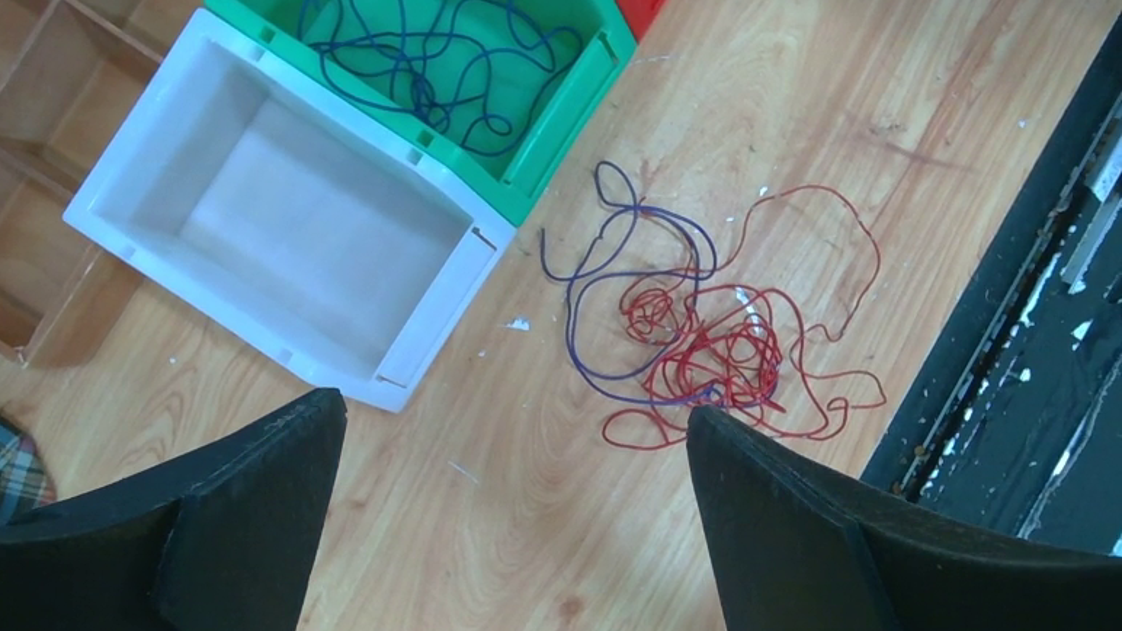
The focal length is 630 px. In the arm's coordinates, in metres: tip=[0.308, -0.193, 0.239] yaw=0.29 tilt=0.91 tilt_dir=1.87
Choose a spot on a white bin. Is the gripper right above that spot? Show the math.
White bin: pixel (319, 237)
Where the gripper would land: (523, 376)
Error right in the image: about -0.121 m
Error up in the image: about 0.079 m
Image right, in the arm's axes = (cos(yaw), sin(yaw)) = (cos(0.29), sin(0.29)) = (0.958, 0.286)
Image up, in the arm's axes = (-sin(yaw), cos(yaw)) = (-0.286, 0.958)
Move = error right * image right + error up * image up = -0.121 * (0.958, 0.286) + 0.079 * (-0.286, 0.958) = (-0.139, 0.041) m
New position = tip + move = (0.308, -0.193) + (-0.139, 0.041) = (0.169, -0.152) m
Distance to move = sqrt((-0.139)^2 + 0.041^2) = 0.145 m
Lined up (within 0.02 m)? 0.145 >= 0.02, so no
